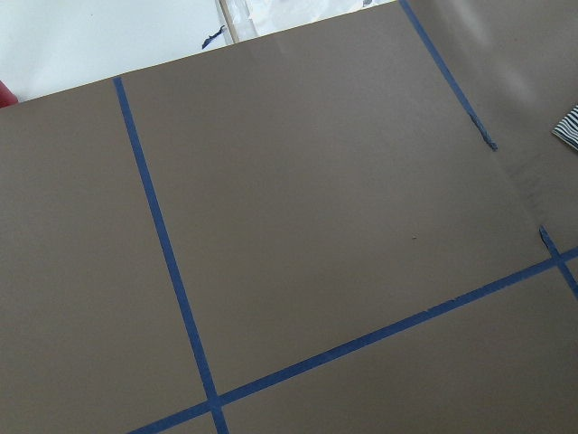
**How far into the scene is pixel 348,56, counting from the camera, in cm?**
55.2

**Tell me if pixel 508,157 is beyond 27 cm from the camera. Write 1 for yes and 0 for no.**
1

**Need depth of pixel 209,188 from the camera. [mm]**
481

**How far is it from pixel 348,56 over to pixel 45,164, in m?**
0.394

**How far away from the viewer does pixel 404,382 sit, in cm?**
42.1

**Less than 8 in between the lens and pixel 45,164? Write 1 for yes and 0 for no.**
0

